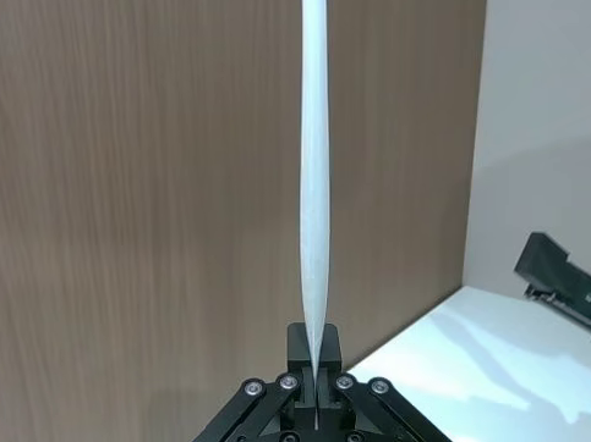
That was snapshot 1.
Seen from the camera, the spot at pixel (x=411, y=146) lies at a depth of 26.3 inches.
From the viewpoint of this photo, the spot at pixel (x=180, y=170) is 14.2 inches away.
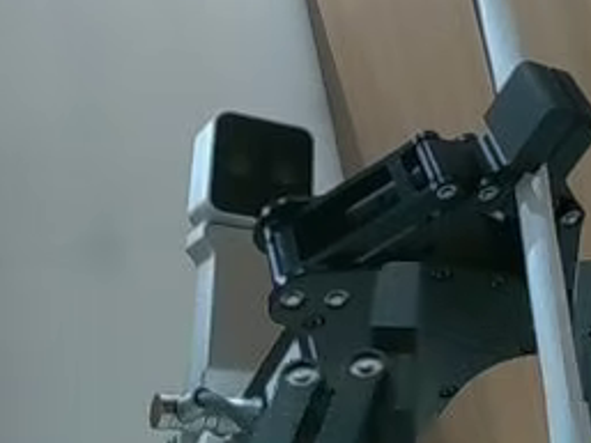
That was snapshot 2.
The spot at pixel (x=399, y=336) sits 6.7 inches from the camera.
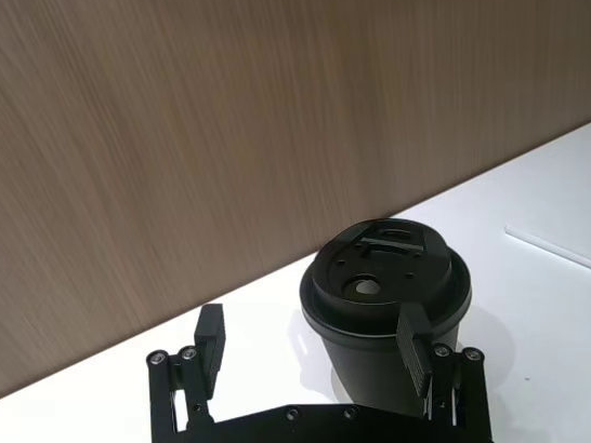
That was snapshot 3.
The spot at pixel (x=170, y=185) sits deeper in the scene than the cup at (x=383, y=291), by 5.6 inches.
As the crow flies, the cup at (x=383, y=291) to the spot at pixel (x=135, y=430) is 8.2 inches.
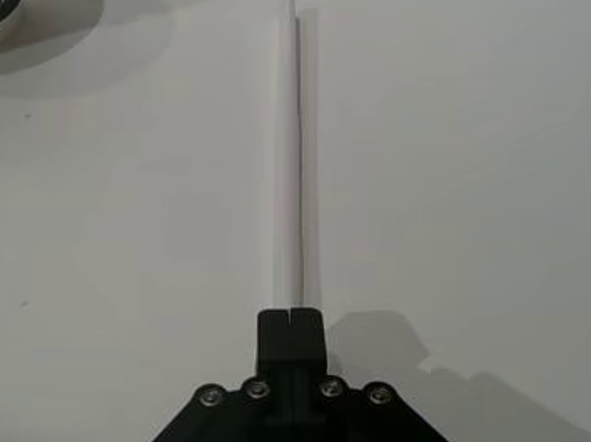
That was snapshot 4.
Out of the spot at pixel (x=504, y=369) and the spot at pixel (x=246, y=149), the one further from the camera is the spot at pixel (x=246, y=149).
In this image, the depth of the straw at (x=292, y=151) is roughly 9.3 inches.
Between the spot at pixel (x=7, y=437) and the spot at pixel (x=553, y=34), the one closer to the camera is the spot at pixel (x=7, y=437).
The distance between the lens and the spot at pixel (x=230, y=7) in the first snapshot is 14.9 inches.
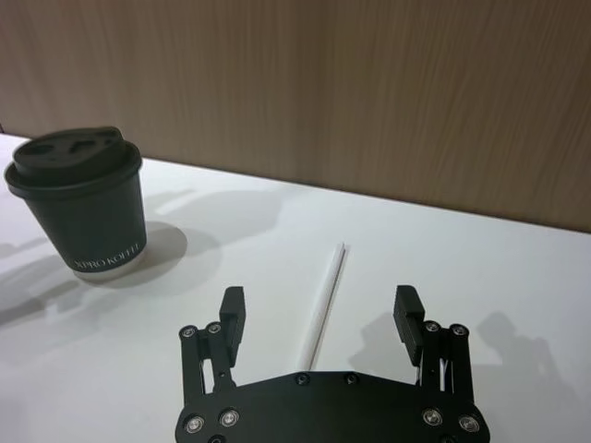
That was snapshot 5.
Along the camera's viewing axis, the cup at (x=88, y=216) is 10.5 inches out.
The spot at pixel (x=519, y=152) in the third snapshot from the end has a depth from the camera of 22.1 inches.
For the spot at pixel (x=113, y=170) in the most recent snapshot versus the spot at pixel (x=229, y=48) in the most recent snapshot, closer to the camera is the spot at pixel (x=113, y=170) in the most recent snapshot.
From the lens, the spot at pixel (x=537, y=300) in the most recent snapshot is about 11.9 inches away.
